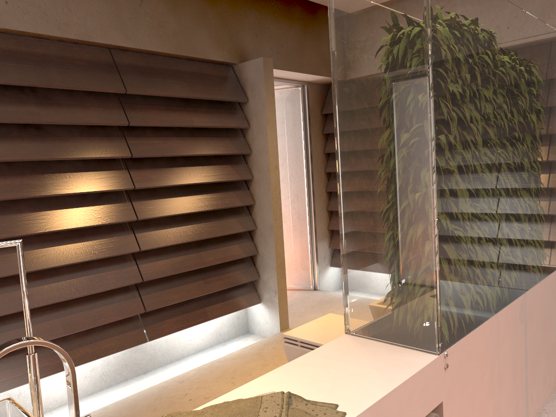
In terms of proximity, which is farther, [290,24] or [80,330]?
[290,24]

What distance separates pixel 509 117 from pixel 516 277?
0.65m

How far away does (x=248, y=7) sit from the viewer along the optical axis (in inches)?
143

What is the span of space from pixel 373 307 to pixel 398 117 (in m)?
0.63

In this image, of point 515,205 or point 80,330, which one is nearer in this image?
point 515,205

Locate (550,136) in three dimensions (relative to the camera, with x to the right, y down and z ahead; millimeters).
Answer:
(1314, -347, 2323)

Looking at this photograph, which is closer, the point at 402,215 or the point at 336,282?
the point at 402,215

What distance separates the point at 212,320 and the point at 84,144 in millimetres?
1578

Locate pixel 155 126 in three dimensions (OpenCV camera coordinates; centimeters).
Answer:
(-79, -53, 310)

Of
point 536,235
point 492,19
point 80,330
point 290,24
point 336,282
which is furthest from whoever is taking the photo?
point 336,282

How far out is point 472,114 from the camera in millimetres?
1637

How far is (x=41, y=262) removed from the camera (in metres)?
2.51

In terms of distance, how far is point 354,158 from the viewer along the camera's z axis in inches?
63.5

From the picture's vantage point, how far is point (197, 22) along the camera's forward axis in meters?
3.30

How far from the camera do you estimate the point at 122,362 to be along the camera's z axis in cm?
303

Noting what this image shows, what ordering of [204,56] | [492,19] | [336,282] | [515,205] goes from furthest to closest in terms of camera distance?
1. [336,282]
2. [204,56]
3. [515,205]
4. [492,19]

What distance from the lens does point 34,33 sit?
2.55m

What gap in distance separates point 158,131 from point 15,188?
0.96m

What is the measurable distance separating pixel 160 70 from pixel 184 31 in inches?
13.4

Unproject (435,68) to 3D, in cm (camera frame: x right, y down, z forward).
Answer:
(47, -42, 143)

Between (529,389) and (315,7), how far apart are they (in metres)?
3.39

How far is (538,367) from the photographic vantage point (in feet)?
7.36

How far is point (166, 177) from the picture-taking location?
10.1 ft
